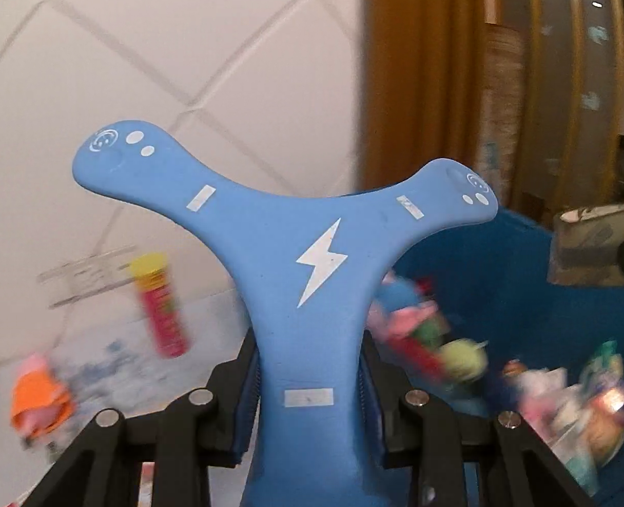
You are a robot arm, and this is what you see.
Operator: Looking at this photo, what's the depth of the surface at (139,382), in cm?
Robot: 49.3
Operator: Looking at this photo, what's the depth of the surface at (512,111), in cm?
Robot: 96.5
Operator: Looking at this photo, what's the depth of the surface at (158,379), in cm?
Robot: 50.4
